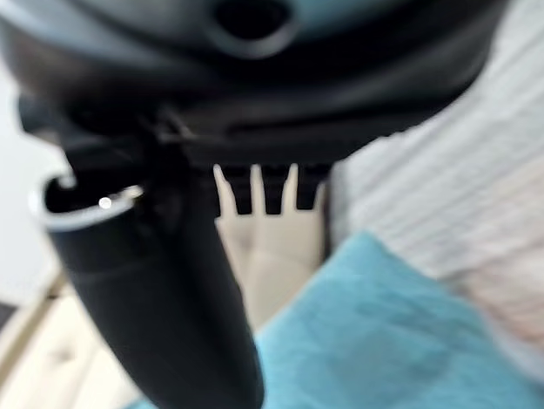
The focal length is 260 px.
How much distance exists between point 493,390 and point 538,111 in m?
0.306

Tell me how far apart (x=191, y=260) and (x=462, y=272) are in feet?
1.155

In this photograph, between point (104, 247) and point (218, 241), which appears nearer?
point (104, 247)

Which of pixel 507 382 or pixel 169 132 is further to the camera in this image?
pixel 507 382

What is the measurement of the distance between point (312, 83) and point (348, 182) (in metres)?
0.637

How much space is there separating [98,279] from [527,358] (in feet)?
1.099

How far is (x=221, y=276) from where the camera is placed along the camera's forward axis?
8.3 centimetres

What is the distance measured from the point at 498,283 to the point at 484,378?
0.317ft

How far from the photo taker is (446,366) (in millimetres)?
247

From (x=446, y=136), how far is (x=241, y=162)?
0.463m

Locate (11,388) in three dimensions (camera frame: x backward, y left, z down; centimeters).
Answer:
(-66.4, 70.3, 49.6)

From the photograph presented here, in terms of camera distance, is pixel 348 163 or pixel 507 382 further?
pixel 348 163

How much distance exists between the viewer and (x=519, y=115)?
0.328 metres

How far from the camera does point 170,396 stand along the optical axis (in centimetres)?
8.3

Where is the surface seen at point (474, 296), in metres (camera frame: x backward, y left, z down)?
(-0.288, -0.223, 0.102)

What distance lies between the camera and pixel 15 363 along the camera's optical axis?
706 mm

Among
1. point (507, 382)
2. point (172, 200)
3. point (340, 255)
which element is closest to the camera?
point (172, 200)

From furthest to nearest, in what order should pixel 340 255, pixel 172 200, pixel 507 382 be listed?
pixel 340 255
pixel 507 382
pixel 172 200

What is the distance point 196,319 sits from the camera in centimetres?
7.5

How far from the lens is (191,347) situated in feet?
0.251

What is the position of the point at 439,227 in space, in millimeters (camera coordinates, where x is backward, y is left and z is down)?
(-370, -234, 32)

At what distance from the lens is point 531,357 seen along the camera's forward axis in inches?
8.79

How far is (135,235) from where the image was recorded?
0.062m
